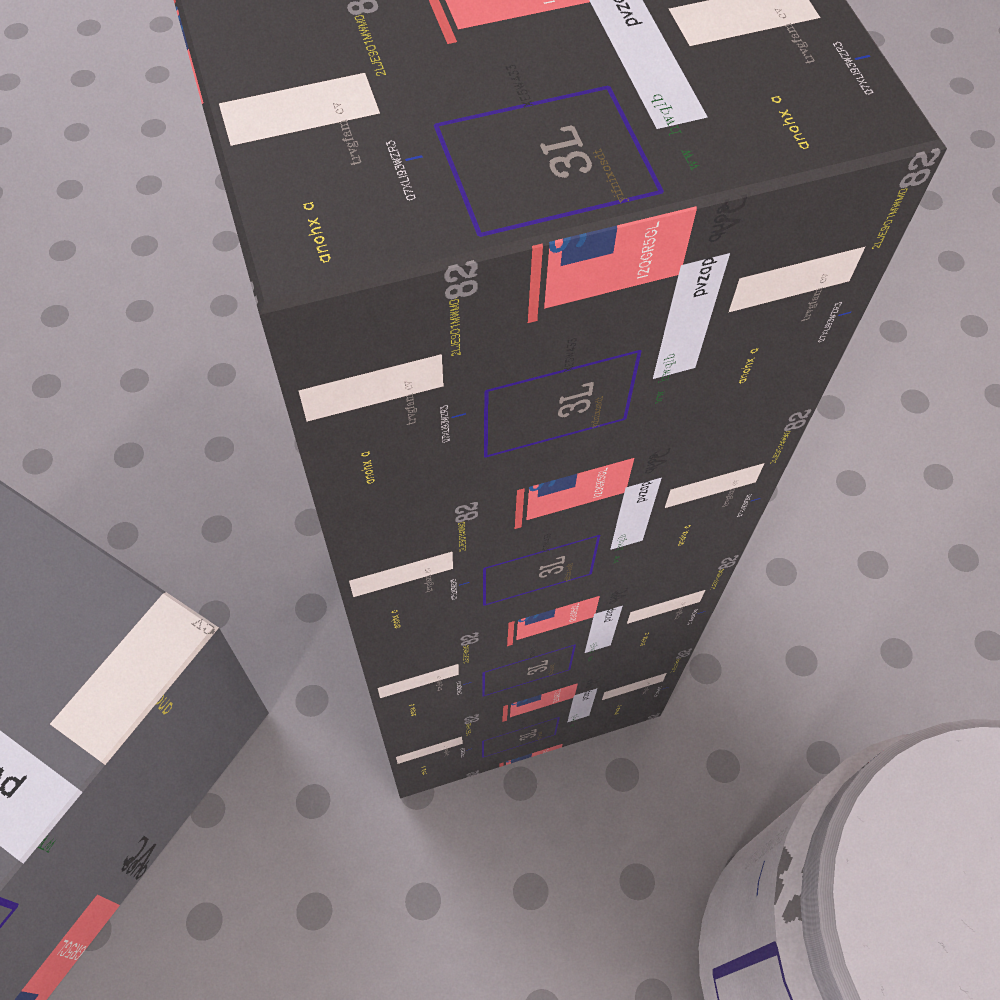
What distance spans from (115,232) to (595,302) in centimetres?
29.9

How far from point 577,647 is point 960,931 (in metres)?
0.08

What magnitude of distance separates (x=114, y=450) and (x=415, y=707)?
0.16 metres

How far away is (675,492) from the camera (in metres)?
0.17

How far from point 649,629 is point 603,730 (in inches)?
2.88

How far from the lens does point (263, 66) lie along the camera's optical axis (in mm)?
118

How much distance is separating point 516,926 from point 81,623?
12.9cm

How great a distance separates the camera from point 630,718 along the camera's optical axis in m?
0.29

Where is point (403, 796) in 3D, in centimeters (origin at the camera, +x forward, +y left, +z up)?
(28.7, 2.5, -7.7)

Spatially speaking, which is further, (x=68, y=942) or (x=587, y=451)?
(x=68, y=942)

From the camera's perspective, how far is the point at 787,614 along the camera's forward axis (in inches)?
12.36

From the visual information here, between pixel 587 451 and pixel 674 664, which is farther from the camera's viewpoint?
pixel 674 664

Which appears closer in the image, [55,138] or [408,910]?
[408,910]

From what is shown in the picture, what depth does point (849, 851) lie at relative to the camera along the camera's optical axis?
0.18 meters

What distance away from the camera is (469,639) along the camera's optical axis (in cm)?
20.0

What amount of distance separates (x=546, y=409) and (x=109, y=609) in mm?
143

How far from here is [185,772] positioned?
267mm

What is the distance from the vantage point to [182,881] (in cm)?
27.8

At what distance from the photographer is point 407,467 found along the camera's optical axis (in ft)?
0.45

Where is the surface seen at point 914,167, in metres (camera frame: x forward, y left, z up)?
(0.117, -0.044, 0.035)

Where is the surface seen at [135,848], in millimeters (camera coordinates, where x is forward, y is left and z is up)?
(264, 87, -83)

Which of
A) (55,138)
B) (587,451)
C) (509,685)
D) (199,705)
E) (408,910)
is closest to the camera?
(587,451)

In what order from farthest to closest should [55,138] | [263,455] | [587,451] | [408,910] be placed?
[55,138], [263,455], [408,910], [587,451]
